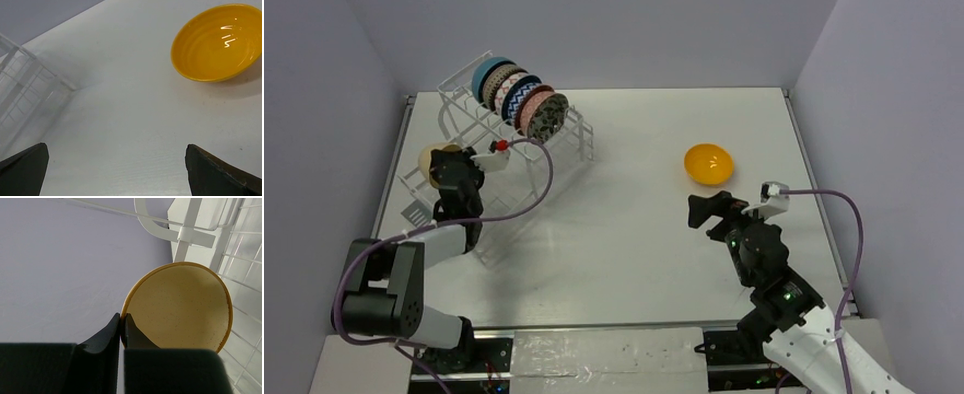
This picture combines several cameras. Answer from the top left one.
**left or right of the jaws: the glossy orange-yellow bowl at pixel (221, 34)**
Right

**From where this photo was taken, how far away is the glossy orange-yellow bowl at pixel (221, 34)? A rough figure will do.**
About 36 centimetres

